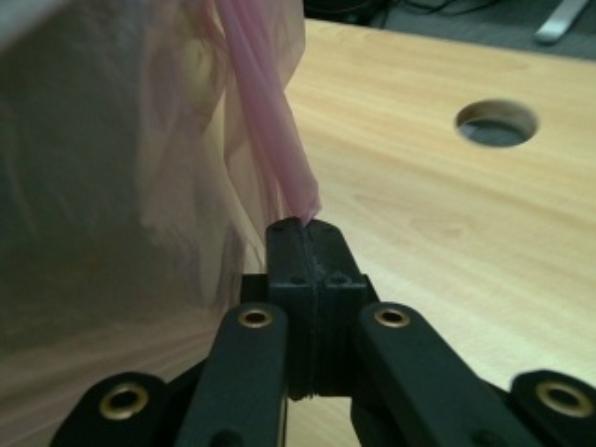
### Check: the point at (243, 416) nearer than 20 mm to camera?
Nope

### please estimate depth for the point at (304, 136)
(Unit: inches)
11.9 in

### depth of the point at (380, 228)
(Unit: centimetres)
24.3 cm

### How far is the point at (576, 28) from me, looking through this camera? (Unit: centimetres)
134.7 cm

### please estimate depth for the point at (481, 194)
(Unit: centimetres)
24.7 cm

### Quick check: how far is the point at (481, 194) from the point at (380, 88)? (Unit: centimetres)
12.4 cm

